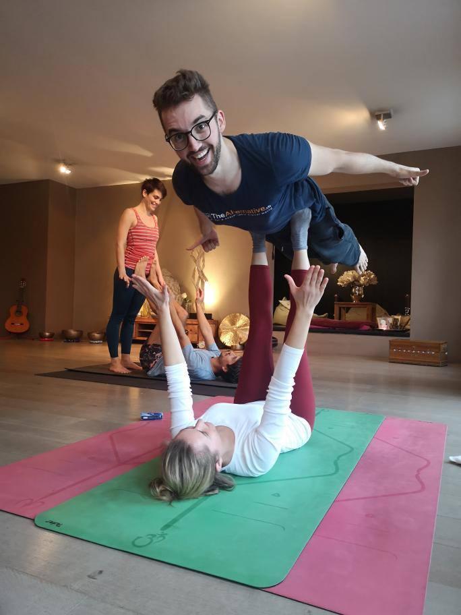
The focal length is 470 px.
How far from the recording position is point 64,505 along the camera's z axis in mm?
1389

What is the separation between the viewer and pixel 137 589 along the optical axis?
991mm

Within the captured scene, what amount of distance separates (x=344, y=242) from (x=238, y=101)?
10.2ft

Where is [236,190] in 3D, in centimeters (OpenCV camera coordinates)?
(2, -42, 172)

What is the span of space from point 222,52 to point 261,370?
116 inches

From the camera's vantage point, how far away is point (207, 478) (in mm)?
1407

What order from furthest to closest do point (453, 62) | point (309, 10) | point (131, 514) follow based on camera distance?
point (453, 62) > point (309, 10) > point (131, 514)

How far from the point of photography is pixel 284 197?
6.18 feet

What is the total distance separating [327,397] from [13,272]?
677 centimetres

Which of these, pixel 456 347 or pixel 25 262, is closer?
pixel 456 347

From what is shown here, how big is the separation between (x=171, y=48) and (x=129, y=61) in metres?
0.44

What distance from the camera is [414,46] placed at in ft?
12.1

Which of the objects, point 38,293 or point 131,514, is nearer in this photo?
point 131,514

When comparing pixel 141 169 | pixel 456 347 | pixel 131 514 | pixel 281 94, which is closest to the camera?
pixel 131 514

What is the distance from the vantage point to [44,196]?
7996 mm

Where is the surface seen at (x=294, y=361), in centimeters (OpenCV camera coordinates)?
(21, 18, 156)

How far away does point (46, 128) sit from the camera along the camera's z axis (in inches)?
222

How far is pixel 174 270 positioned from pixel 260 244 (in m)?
5.44

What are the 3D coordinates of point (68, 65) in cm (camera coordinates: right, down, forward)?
(-141, -210, 413)

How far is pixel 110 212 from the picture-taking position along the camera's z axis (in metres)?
8.15

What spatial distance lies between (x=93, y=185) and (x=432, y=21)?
6.21 meters

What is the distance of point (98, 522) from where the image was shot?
128cm

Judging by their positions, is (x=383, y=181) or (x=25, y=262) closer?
(x=383, y=181)
